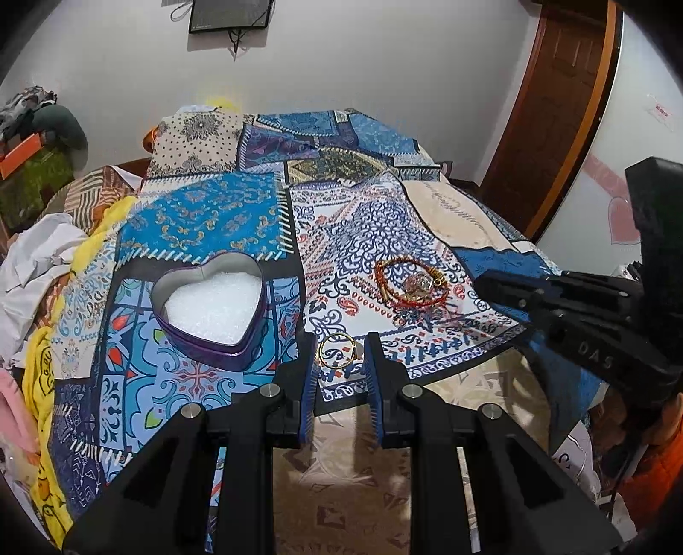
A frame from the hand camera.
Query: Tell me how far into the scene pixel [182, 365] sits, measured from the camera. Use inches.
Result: 6.7 in
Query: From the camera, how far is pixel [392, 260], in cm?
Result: 23.4 cm
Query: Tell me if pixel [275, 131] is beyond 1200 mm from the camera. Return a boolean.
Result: false
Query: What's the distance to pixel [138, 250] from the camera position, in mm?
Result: 218 mm
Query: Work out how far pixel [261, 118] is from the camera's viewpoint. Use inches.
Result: 25.2 in
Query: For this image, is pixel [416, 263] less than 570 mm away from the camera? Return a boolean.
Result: true
